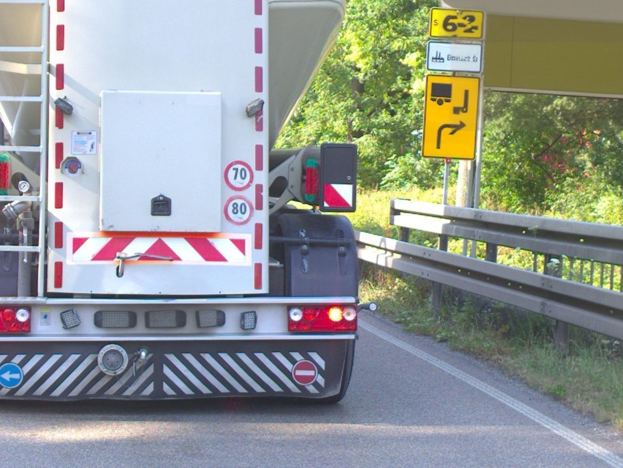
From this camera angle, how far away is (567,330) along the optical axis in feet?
46.8

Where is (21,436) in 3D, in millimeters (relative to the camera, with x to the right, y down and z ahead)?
(-1683, 1168, 10306)

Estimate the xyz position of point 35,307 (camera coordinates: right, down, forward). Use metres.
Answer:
(-1.66, 0.44, 10.67)

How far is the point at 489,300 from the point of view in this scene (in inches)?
663

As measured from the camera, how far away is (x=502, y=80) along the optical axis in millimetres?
21404

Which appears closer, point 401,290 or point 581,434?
point 581,434

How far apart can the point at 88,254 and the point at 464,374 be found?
12.2 feet

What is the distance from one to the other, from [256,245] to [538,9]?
11.4 meters

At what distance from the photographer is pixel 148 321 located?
10744 millimetres

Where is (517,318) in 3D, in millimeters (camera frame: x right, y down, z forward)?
(1805, 735, 15758)

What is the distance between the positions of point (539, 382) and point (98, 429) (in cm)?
375

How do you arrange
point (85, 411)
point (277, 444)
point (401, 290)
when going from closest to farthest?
point (277, 444) → point (85, 411) → point (401, 290)

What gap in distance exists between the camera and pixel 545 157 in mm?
35704

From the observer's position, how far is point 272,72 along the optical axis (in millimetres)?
10962

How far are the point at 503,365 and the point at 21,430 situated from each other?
4651mm

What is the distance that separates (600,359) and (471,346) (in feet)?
7.11

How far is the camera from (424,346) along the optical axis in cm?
1530

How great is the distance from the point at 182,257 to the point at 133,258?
0.98 ft

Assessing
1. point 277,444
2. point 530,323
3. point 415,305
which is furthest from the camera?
point 415,305

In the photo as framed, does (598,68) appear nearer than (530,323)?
No

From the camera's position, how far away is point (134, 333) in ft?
35.1

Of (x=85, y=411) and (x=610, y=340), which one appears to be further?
(x=610, y=340)

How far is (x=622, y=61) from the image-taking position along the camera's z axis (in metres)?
21.6
